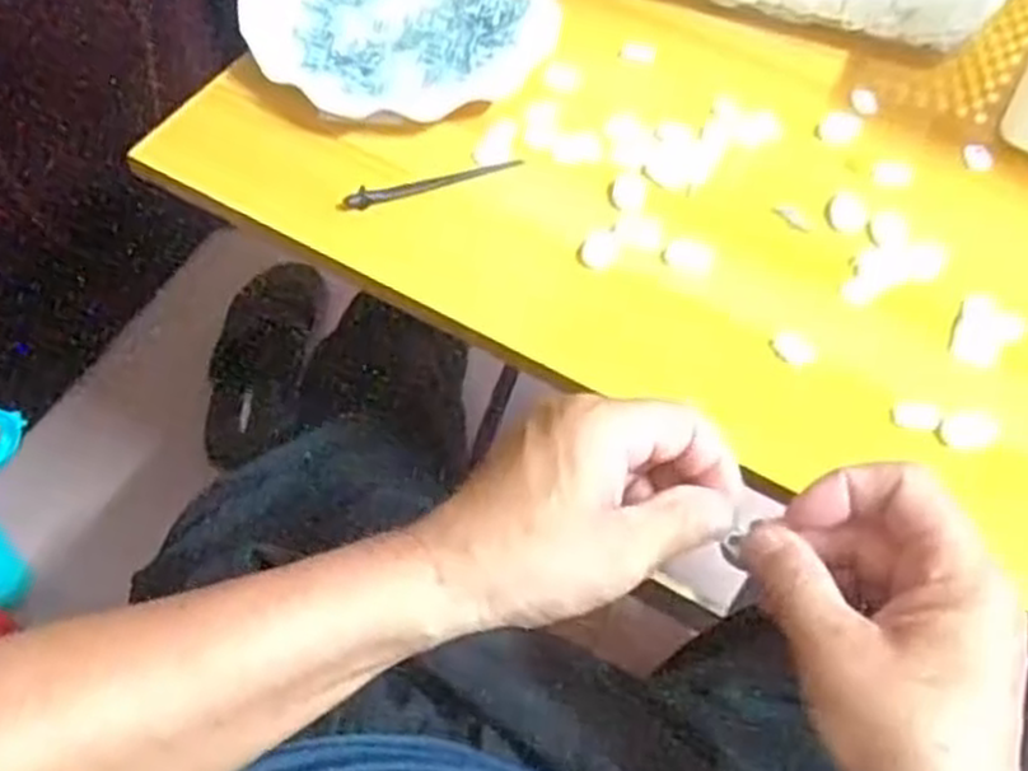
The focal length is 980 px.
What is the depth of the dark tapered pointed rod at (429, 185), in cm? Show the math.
Edge pixels: (339, 204), (519, 160)
Real span: about 10.2 cm
Span in the image = sqrt((519 - 339)^2 + (204 - 160)^2) = 185 px
Depth = focal length * real span / span in the image = 980 * 10.2 / 185 = 54.0 cm
